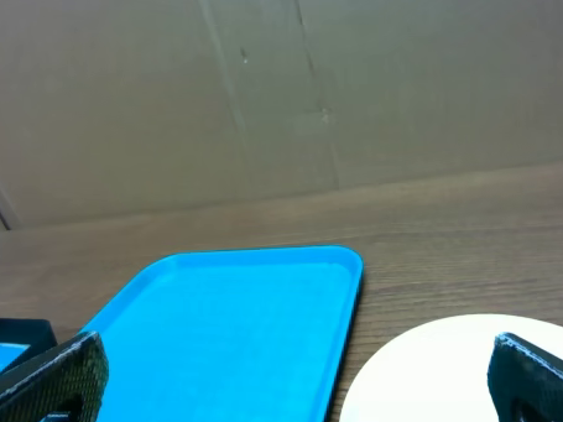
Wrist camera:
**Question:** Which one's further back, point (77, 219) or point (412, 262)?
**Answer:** point (77, 219)

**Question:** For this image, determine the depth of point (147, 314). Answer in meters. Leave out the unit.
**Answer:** 0.463

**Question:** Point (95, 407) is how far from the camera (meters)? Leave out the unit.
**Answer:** 0.093

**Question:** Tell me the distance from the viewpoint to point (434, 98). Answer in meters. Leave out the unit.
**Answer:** 0.532

